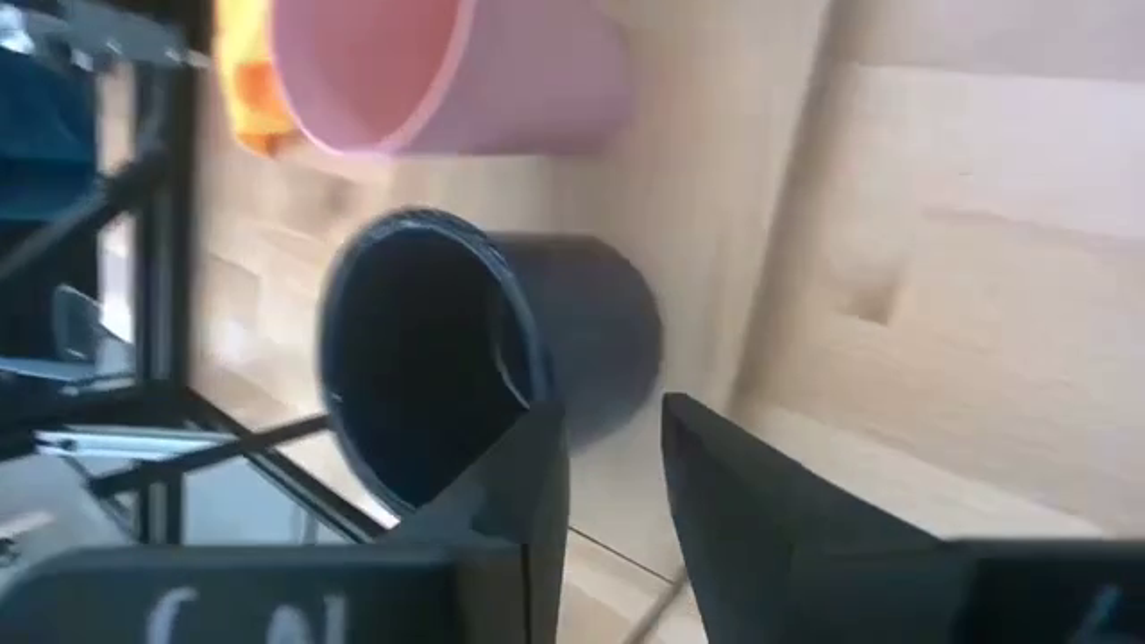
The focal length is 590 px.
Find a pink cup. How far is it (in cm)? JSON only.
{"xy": [478, 77], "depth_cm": 15.5}
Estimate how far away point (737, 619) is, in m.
0.073
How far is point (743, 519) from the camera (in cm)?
7.0
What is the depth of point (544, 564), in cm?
6.6
